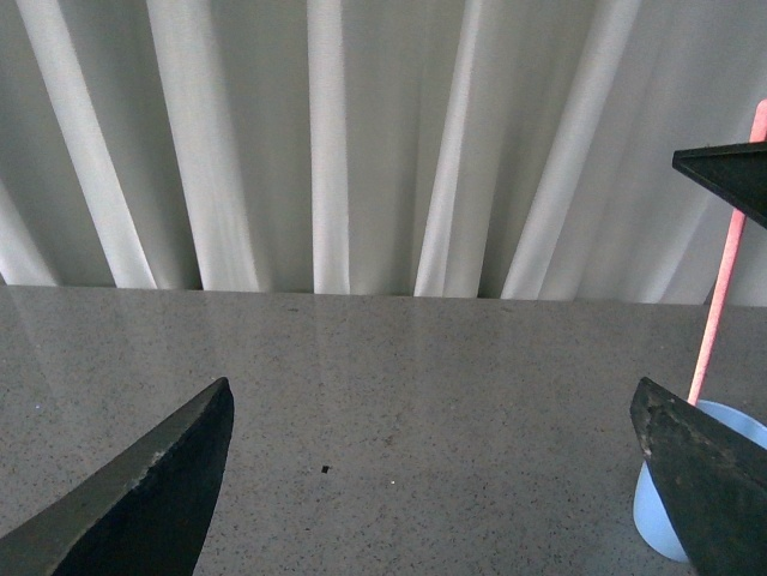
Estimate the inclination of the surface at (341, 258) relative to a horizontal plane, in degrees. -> 82 degrees.
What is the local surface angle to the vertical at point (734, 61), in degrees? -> 5 degrees.
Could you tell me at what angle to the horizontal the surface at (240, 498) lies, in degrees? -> 0 degrees.
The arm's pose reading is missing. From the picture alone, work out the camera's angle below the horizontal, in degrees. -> 31 degrees.
